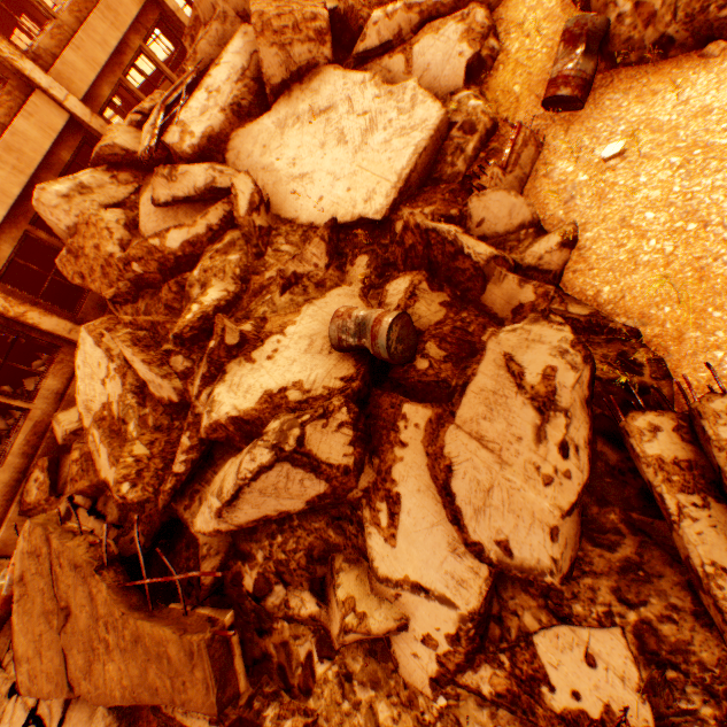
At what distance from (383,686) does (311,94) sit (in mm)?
8283

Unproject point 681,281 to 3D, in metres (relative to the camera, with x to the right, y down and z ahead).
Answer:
(2.89, -0.74, 3.34)

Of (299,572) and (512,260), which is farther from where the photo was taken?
(512,260)

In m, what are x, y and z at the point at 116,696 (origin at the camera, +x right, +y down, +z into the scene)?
(-2.55, 3.44, 3.80)

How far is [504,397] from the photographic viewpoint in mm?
2721

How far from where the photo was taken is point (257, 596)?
395 centimetres

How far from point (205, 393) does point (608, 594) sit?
4.22 meters

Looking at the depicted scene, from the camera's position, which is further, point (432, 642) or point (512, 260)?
point (512, 260)

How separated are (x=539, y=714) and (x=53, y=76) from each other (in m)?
13.7

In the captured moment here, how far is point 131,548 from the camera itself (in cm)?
479

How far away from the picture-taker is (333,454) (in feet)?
11.6

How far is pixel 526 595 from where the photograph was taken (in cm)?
296

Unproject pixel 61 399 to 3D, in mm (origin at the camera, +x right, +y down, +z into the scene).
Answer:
(-6946, 820, 8444)

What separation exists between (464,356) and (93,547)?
4.79 meters

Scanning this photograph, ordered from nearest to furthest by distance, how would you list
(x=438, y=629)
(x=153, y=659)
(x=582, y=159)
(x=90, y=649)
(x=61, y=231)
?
(x=438, y=629) < (x=153, y=659) < (x=90, y=649) < (x=582, y=159) < (x=61, y=231)

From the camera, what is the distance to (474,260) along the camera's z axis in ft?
13.7

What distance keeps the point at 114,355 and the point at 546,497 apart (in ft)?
21.6

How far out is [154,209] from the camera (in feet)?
23.6

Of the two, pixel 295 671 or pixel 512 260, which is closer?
pixel 295 671

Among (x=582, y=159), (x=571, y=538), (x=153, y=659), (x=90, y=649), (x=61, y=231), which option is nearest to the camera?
(x=571, y=538)

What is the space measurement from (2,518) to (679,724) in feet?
35.7

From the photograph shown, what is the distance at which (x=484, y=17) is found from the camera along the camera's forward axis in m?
5.64

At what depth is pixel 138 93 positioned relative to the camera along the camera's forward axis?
10090 millimetres
